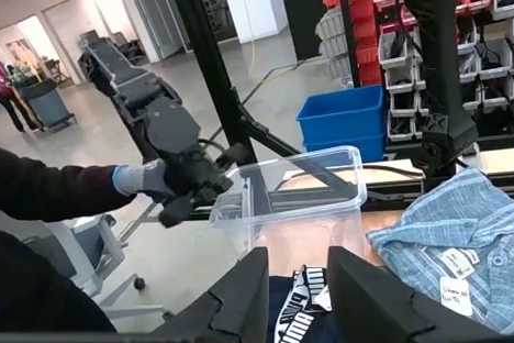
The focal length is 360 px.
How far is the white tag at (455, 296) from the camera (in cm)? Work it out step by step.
Actual span: about 3.5 cm
Edges: (440, 296), (469, 296)
Span in the image = 469 - 440 = 29 px
Distance from the camera = focal length * actual span / span in the image = 360 * 3.5 / 29 = 43.4 cm
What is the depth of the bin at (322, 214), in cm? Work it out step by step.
Actual span: about 23.2 cm
Edges: (218, 228), (365, 199)
Span in the image = sqrt((365 - 218)^2 + (228 - 199)^2) = 150 px
Distance from the camera = focal length * actual span / span in the image = 360 * 23.2 / 150 = 55.7 cm
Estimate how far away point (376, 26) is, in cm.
240.1
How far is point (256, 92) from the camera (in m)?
4.255
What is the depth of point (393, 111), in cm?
222.7
